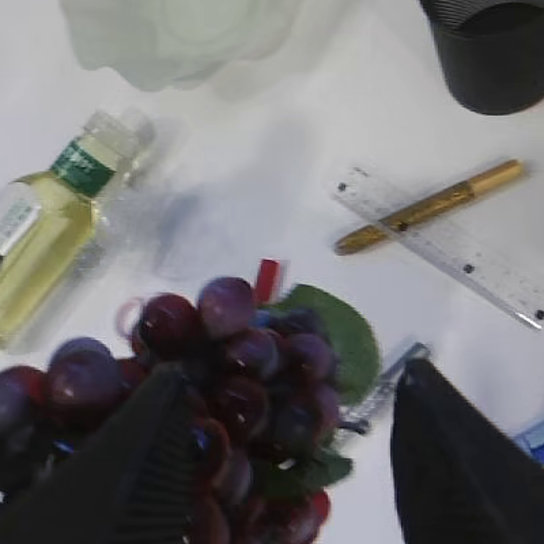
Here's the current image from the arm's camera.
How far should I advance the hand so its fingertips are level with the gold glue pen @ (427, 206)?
30.1 cm.
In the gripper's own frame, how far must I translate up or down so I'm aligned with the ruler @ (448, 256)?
11.4 cm down.
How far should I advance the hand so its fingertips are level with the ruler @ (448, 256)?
28.4 cm.
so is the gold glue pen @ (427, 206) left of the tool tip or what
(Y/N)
N.
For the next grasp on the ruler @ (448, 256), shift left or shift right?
Right.
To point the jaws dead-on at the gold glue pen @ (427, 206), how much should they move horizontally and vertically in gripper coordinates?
9.7 cm right, 8.6 cm down.
